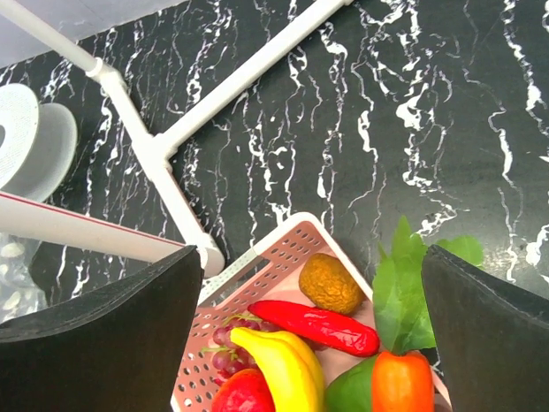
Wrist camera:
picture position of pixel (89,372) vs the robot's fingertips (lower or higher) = lower
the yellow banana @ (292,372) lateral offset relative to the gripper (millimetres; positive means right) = -17
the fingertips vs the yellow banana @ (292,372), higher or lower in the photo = higher
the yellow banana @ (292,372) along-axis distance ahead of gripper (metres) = 0.012
